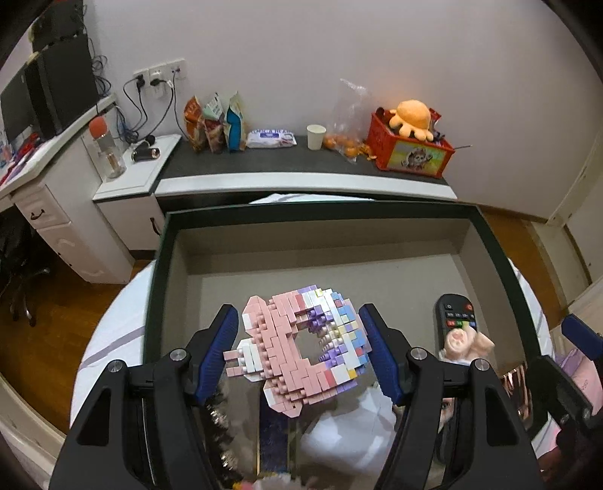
> Work out how far the dark-rimmed box at (158, 264) is from the camera's viewpoint. In mm, please. A rough figure will do.
127
> what's the real distance the low dark-topped bench at (271, 158) to the remote at (454, 320)
In mm, please. A rough figure will do.
806
> How far is it from the red toy crate at (409, 147) over to the dark-rimmed box at (158, 264) in mm? A rough figure will do.
896
